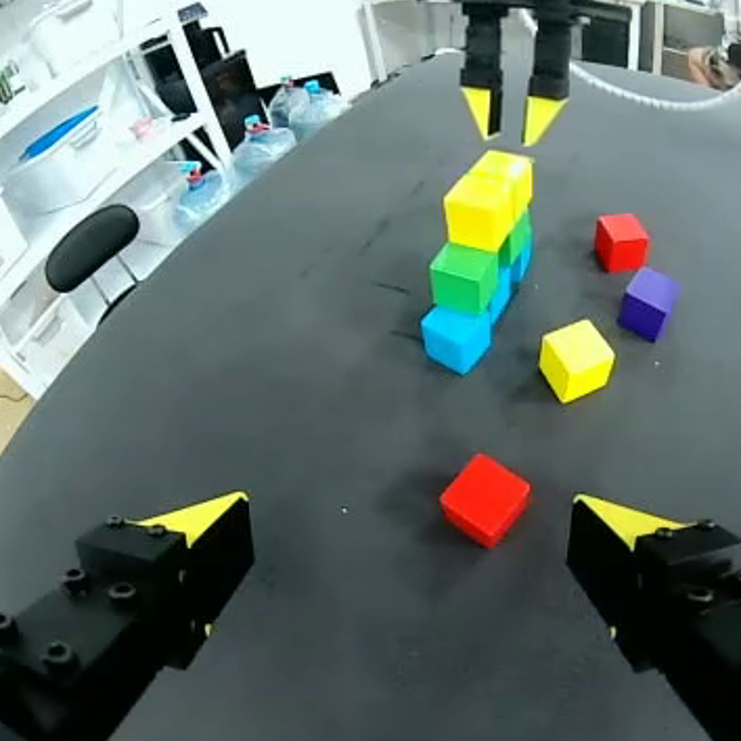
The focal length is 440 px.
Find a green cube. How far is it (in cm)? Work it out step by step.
Position in the image: (463, 273)
Endpoints: (431, 271), (494, 286)
Span in pixels = sqrt((494 - 431)^2 + (286 - 271)^2) = 65 px
Real span: about 3.6 cm
Depth = focal length * real span / span in pixels = 440 * 3.6 / 65 = 24.4 cm
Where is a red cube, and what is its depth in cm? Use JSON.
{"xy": [486, 497], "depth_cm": 18.7}
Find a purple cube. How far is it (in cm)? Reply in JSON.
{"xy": [649, 298], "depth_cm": 24.1}
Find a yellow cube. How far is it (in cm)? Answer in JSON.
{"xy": [576, 352], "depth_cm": 22.7}
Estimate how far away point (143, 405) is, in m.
0.29
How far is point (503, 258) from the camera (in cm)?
26.8
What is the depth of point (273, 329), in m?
0.32
